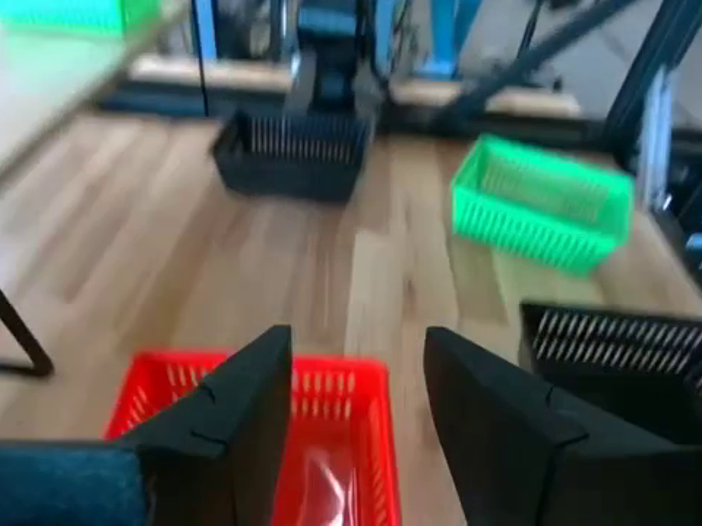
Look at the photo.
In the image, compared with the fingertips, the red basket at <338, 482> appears lower.
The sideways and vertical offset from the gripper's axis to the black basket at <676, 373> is 10.2 in to the right and 5.6 in down.
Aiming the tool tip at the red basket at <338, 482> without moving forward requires 0.1 in to the left and 6.8 in down.
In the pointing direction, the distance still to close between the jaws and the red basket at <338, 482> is 5.3 in.
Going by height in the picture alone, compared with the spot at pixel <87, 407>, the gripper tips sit higher.
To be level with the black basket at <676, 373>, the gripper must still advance 8.4 in.
